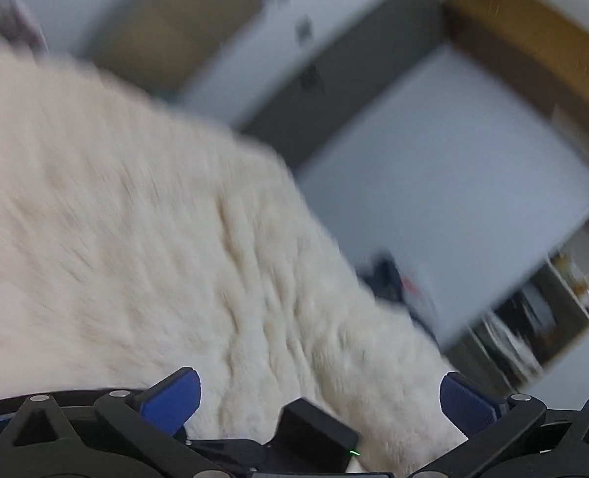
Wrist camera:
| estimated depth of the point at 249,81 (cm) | 188.6 |
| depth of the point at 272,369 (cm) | 51.4 |
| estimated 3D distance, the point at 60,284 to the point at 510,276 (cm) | 222.0 |
